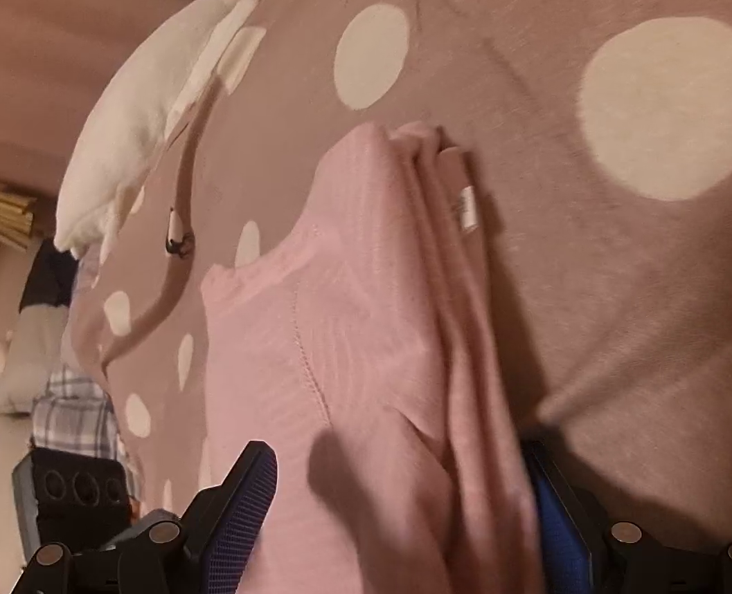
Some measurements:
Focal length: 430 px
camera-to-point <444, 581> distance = 8 centimeters.
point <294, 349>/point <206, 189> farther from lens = Point <206, 189>.
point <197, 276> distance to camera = 46 centimeters.
